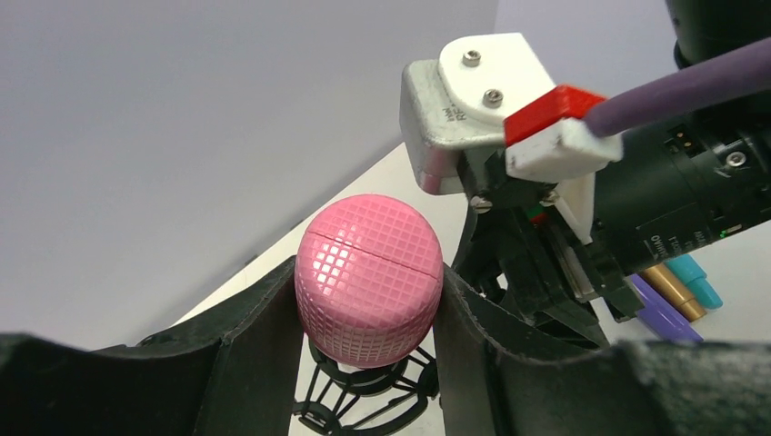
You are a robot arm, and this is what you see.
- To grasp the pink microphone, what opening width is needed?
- roughly 3.8cm
